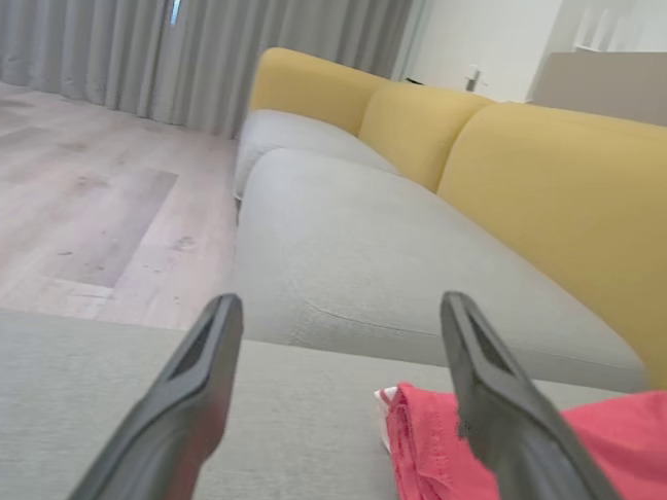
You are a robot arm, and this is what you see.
- Using depth, how far is the point at (64, 242) from the point at (419, 228) in metres? Just the number.
= 0.94
- nearer the camera? the point at (407, 477) or the point at (520, 85)
= point at (407, 477)
- Does the point at (342, 120) sit beyond the 6 m mark from the camera?
= No.
- Could you work out the distance between the point at (520, 85) and the point at (342, 120) in metres? Just the number.
= 1.06
- Depth to the point at (419, 228), please. Give it in metres. Just the number.
= 0.91
